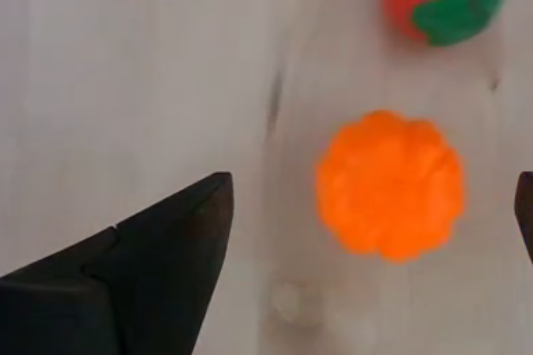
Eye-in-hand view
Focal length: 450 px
> is the orange at (390,184) thinner than 3 centimeters across
A) Yes
B) No
B) No
> Estimate the camera's range to the orange at (390,184).
A) 14.0 centimeters
B) 30.2 centimeters
A) 14.0 centimeters
